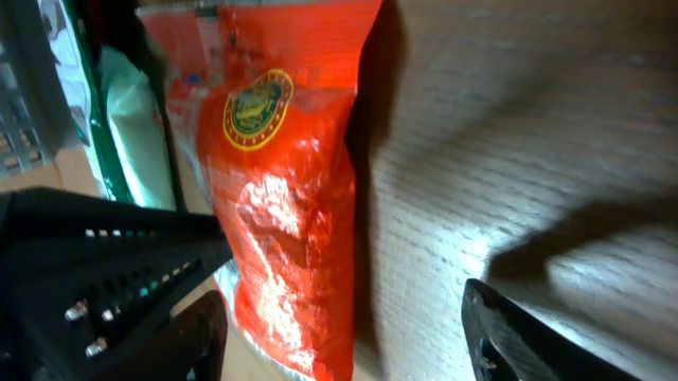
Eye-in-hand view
Operator question: how far should I jog the arm left/right and up/down to center on the packet at [262, 90]? 2.4 cm to the left / 5.4 cm up
Determine the axial distance between the fingertips and the packet at [262, 90]. 4.3 cm
